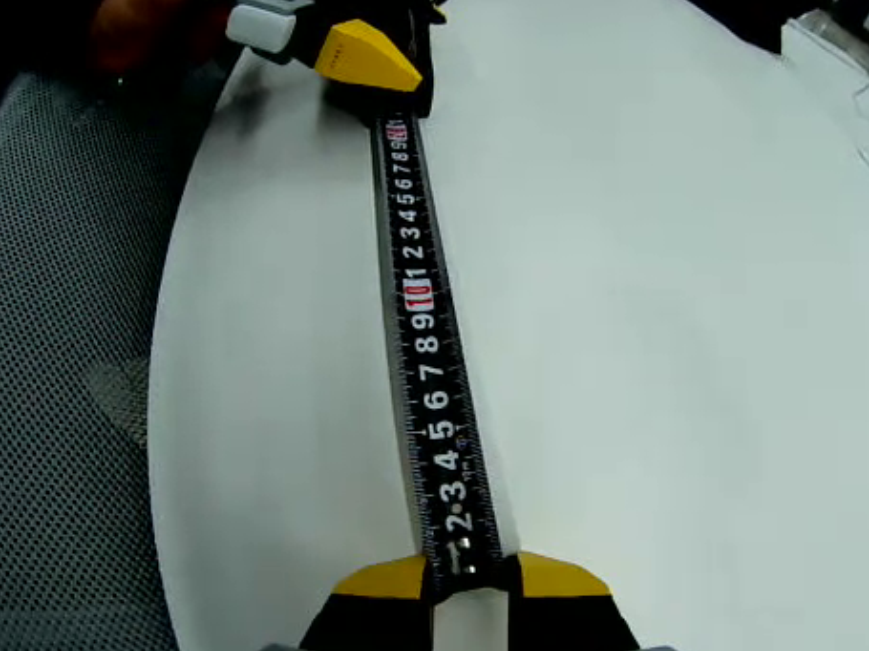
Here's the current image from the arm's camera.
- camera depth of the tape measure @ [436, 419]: 4.7 in
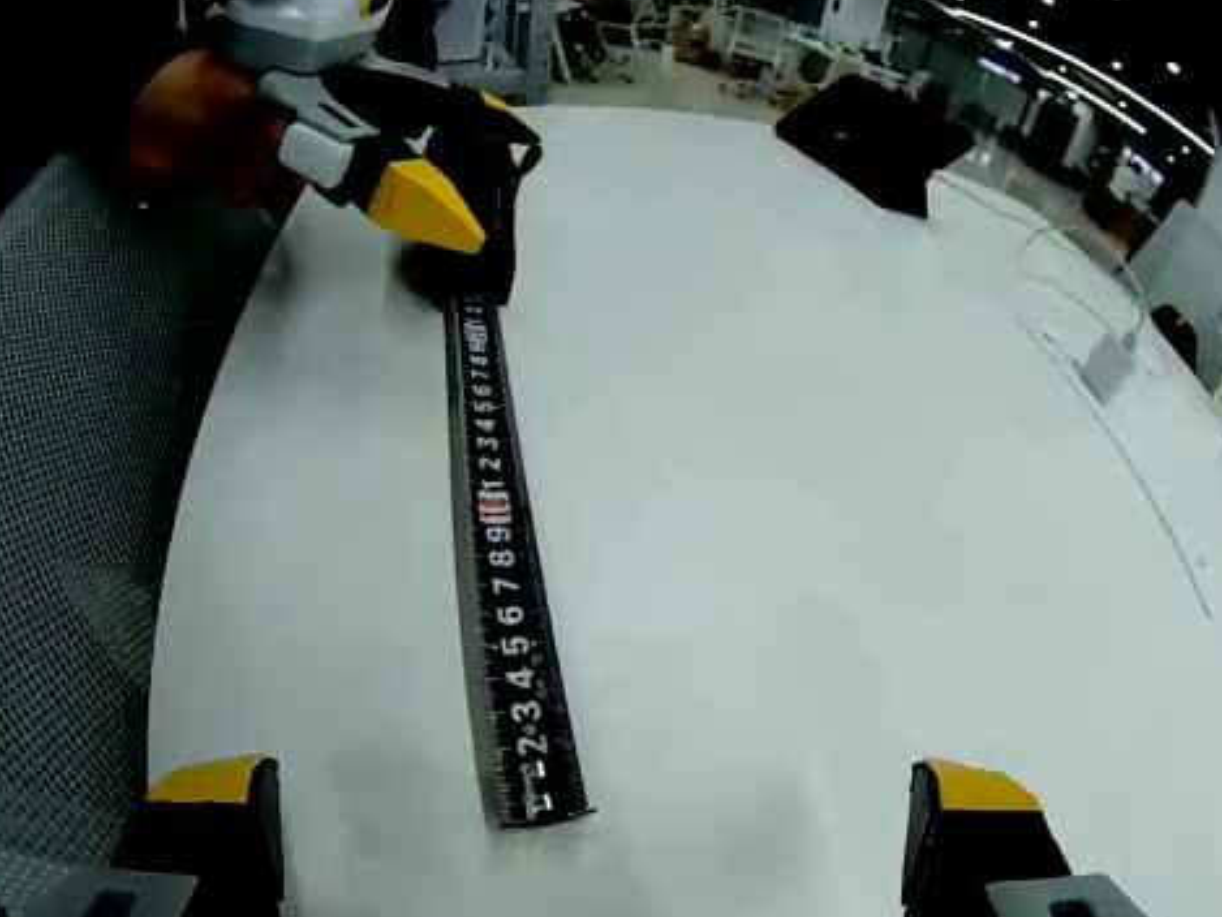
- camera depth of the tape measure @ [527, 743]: 5.4 in
